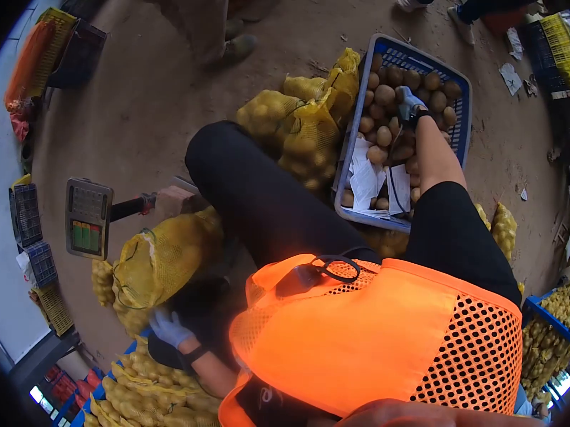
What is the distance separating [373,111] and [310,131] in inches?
8.13

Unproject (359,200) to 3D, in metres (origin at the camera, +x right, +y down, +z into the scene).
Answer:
(0.203, -0.036, 0.573)

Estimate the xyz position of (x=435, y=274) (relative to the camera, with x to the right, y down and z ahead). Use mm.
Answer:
(113, 48, 133)

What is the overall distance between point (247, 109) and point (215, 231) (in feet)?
1.307

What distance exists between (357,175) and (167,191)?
23.24 inches

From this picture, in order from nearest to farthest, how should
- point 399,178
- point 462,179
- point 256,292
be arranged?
1. point 462,179
2. point 256,292
3. point 399,178

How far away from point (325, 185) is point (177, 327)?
0.556 meters

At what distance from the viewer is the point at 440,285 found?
128 mm

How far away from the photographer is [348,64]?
507 mm

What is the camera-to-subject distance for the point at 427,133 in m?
0.358

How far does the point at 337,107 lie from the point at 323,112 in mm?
79

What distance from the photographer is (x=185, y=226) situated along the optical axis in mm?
527

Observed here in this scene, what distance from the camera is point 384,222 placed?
52.5 cm

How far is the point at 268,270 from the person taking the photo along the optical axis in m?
0.392

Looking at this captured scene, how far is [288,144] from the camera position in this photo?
1.931ft

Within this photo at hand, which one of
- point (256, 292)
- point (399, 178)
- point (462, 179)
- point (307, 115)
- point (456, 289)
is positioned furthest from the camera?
point (399, 178)

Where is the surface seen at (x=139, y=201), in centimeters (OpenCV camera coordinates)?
(-55.2, -3.9, 69.8)

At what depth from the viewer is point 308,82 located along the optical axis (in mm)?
610

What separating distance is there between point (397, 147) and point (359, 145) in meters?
0.128

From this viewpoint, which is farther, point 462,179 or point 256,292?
point 256,292

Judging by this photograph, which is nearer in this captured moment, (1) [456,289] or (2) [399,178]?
(1) [456,289]

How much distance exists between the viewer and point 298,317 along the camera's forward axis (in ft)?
0.728
